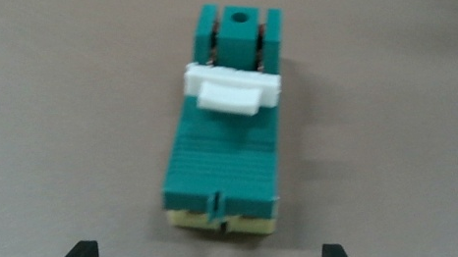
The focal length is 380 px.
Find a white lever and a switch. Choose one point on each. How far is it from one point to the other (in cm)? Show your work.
White lever: at (233, 88), depth ≈ 15.1 cm
Switch: at (223, 148), depth ≈ 15.4 cm
Difference in the image plane ≈ 2.4 cm
Depth difference = 15.4 - 15.1 = 0.3 cm
Total distance = sqrt(difference in the image plane^2 + depth difference^2) = sqrt(2.4^2 + 0.3^2) = 2.4 cm
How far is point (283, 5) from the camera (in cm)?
28.1
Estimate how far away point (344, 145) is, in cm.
19.4
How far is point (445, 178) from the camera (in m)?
0.182
